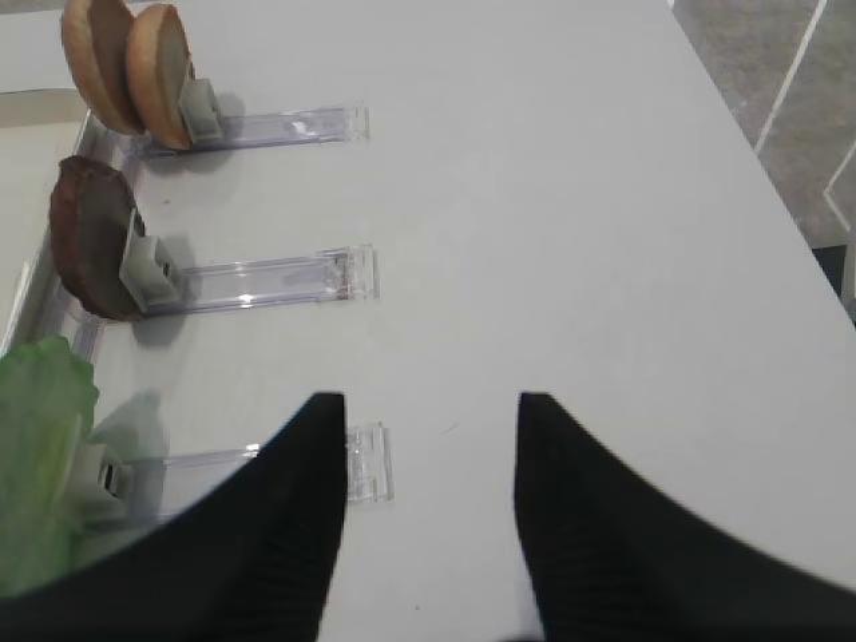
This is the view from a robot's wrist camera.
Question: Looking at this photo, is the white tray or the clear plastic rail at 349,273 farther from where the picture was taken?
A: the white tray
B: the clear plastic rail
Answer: A

